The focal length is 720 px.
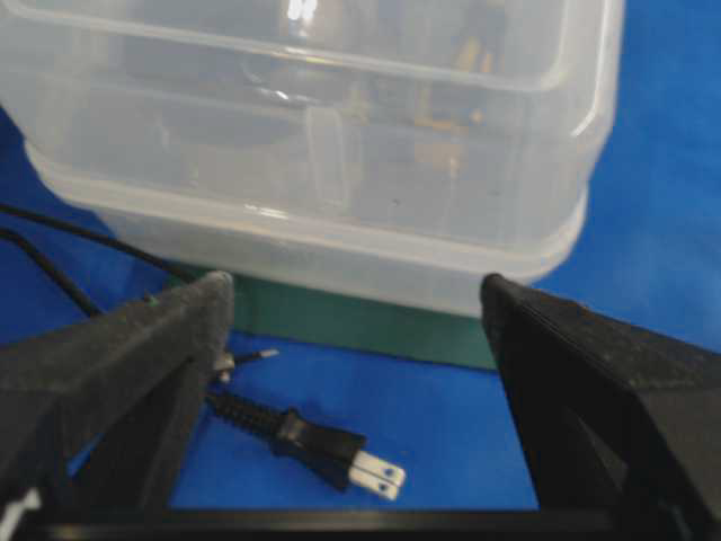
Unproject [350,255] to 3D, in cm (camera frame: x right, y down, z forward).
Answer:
(0.1, -0.3, 23.1)

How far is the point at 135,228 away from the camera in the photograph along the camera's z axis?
10.26 inches

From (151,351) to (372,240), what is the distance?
4.49 inches

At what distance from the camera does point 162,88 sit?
19.0cm

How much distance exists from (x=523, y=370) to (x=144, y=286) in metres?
0.205

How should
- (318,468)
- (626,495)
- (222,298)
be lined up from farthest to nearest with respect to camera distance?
(318,468), (222,298), (626,495)

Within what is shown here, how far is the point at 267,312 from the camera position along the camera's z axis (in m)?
0.296

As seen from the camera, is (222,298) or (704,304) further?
(704,304)

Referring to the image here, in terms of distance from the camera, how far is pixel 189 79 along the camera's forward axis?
0.605 feet

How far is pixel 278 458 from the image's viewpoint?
0.904 feet

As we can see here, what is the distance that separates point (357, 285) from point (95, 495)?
16.3 cm

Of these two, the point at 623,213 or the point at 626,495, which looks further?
the point at 623,213

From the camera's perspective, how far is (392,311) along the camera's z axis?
29.6cm

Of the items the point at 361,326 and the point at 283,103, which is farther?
the point at 361,326

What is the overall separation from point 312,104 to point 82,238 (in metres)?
0.172

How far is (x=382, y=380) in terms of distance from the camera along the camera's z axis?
28.7cm

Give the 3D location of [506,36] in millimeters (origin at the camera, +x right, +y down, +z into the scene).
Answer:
(73, -106, 331)

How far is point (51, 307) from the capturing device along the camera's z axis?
302mm

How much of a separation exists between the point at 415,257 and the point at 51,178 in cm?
11.9

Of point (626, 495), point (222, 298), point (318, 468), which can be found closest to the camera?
point (626, 495)

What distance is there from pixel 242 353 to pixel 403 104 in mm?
149

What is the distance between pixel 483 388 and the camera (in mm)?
285

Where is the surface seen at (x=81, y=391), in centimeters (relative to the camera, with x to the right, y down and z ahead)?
(-3.5, 1.7, 9.5)
